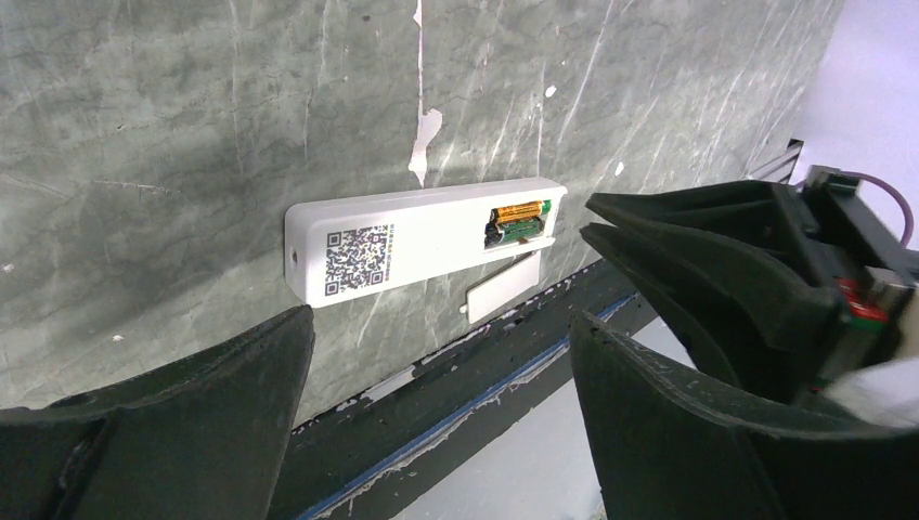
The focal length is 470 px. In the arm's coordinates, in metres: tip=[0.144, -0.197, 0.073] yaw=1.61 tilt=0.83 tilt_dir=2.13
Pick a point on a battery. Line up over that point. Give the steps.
Battery: pixel (518, 211)
Where the gripper would land: (361, 265)
Error right in the picture: about 0.090 m
Error up in the picture: about -0.004 m
Picture right, in the arm's axes = (cos(yaw), sin(yaw)) = (cos(1.61), sin(1.61)) = (-0.039, 0.999)
Picture up, in the arm's axes = (-sin(yaw), cos(yaw)) = (-0.999, -0.039)
Move = error right * picture right + error up * picture up = 0.090 * (-0.039, 0.999) + (-0.004) * (-0.999, -0.039) = (0.000, 0.090) m
Target = tip + move = (0.144, -0.197) + (0.000, 0.090) = (0.144, -0.107) m
Length of the move = sqrt(0.000^2 + 0.090^2) = 0.090 m
Lined up to begin with (within 0.02 m)? 0.090 >= 0.02, so no
